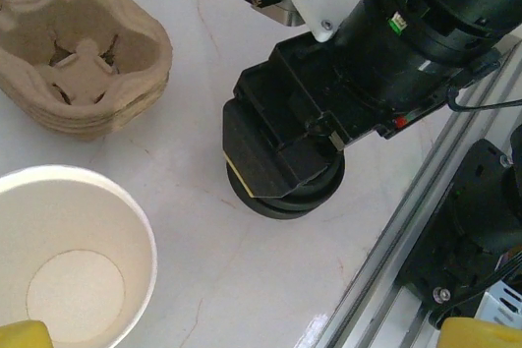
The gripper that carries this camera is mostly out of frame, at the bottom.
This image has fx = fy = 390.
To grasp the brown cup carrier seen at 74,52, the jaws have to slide left.
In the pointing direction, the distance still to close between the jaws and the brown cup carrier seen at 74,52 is 9 inches.
